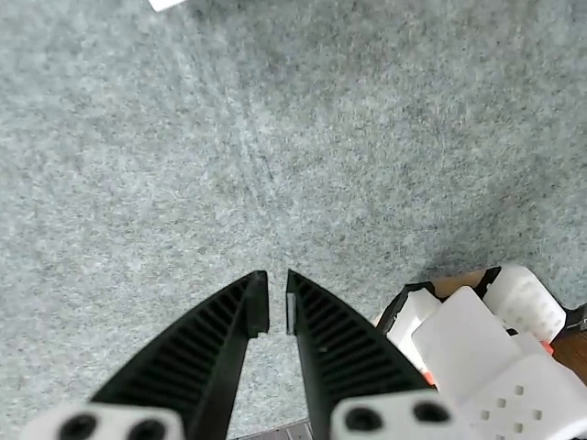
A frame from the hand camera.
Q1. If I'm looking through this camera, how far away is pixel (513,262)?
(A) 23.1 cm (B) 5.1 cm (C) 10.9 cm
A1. (A) 23.1 cm

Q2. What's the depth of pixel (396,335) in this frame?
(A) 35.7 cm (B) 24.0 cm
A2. (B) 24.0 cm

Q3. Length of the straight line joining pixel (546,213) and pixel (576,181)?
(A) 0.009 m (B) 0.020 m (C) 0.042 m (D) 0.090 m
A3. (B) 0.020 m

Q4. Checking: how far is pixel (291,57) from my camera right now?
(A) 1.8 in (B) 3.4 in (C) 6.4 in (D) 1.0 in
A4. (C) 6.4 in

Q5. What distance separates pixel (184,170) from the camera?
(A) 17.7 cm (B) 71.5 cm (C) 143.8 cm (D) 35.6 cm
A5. (A) 17.7 cm

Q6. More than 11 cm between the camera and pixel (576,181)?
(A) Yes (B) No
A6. (A) Yes

